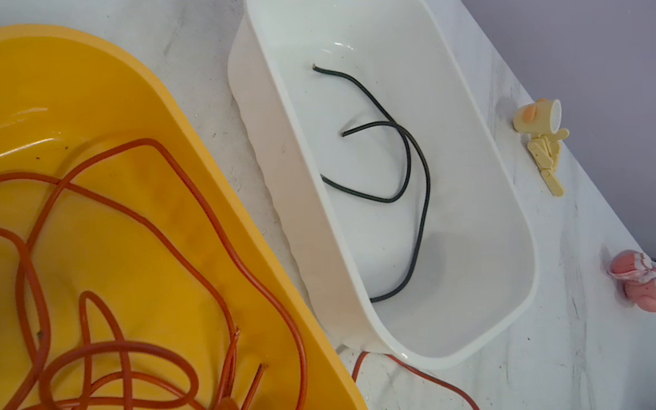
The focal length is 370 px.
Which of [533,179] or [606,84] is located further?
[606,84]

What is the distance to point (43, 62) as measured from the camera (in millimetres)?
143

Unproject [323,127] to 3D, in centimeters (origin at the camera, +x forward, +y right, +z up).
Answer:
(29.6, -0.7, 5.4)

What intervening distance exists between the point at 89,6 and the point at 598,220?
55.0 centimetres

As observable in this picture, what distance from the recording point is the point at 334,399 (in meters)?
0.171

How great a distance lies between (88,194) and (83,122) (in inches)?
1.36

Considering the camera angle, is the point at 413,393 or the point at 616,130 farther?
the point at 616,130

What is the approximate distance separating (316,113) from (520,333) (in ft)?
0.815

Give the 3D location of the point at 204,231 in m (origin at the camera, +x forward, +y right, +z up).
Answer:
(0.181, -0.063, -0.013)

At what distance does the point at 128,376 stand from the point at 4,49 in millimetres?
141

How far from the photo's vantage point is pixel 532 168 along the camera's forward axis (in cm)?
45.7

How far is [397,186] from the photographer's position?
0.322m

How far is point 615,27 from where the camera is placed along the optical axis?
502mm

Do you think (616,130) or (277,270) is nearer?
(277,270)

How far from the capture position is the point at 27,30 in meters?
0.134

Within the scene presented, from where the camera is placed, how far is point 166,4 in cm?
25.3

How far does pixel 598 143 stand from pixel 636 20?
0.455 feet

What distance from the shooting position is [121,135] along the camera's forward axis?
0.182 metres

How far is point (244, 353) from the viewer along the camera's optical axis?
20.1 cm

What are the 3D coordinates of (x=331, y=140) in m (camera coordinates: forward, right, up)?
(0.298, -0.001, 0.045)

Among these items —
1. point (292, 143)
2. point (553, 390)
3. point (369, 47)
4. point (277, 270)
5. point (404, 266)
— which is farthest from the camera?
point (553, 390)

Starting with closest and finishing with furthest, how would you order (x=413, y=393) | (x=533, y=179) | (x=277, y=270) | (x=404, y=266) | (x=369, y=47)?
(x=277, y=270) → (x=413, y=393) → (x=404, y=266) → (x=369, y=47) → (x=533, y=179)

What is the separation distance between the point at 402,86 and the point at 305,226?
169 millimetres
